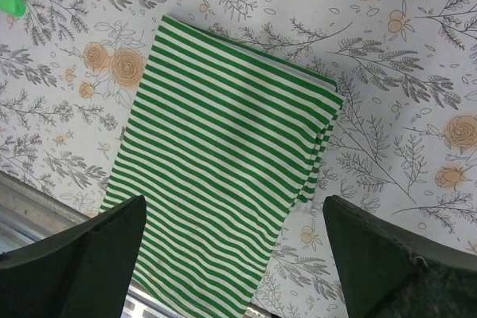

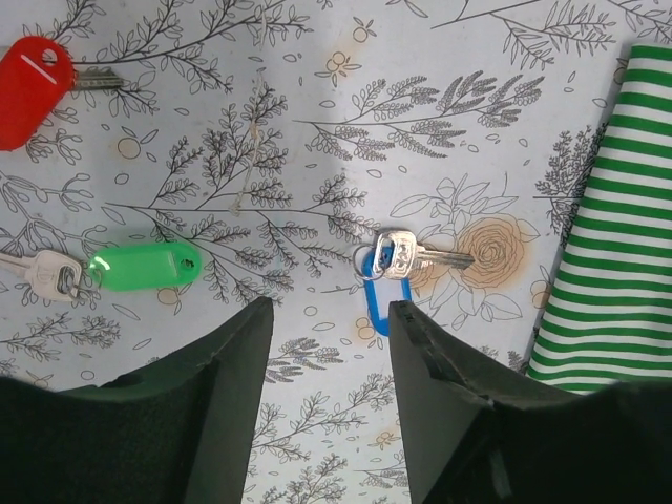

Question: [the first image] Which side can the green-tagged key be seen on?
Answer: left

